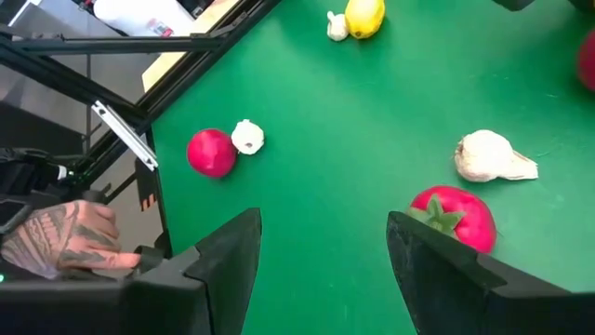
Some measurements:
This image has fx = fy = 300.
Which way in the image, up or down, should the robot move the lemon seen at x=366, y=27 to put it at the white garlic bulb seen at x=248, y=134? down
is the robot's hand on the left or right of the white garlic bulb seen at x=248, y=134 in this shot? right
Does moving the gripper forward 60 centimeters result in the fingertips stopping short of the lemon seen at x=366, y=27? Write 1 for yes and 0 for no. 0
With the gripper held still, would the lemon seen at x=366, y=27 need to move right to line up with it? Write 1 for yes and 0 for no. 0
